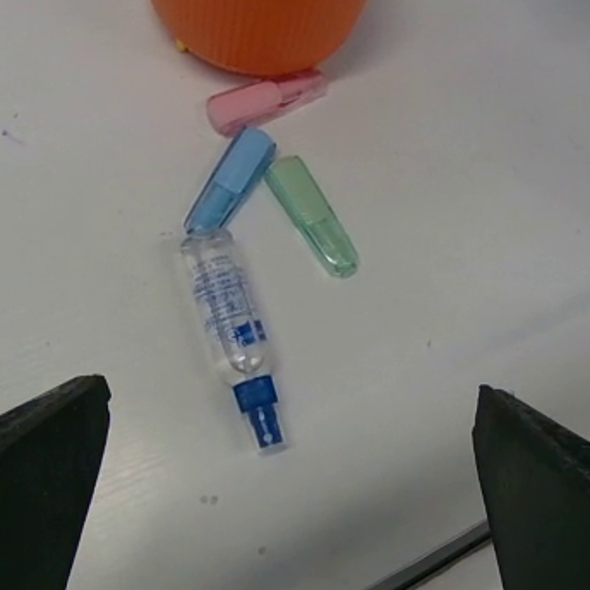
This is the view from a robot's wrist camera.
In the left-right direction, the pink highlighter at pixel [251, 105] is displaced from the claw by 0.037 m to the left.
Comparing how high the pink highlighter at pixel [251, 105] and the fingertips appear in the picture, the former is higher.
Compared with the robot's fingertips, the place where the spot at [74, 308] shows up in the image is higher.
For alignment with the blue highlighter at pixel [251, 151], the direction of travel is left.
